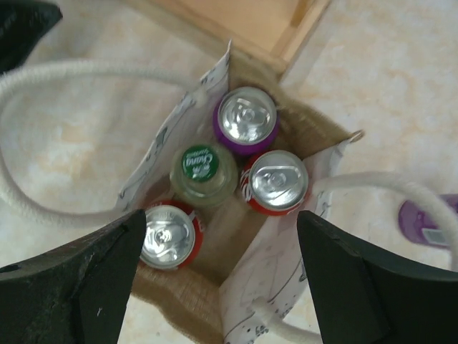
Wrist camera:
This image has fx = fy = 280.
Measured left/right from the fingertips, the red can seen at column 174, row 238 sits 1.7 inches to the left.
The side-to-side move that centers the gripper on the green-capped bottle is 0.5 inches to the left.
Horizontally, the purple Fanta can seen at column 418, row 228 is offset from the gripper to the right.
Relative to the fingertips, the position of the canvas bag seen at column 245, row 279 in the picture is lower.
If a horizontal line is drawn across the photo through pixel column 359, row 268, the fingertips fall above it.
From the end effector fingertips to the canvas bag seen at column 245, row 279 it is 6.8 inches.
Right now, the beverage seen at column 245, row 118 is 5.2 inches from the gripper tips.
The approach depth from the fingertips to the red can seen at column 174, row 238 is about 1.3 inches.
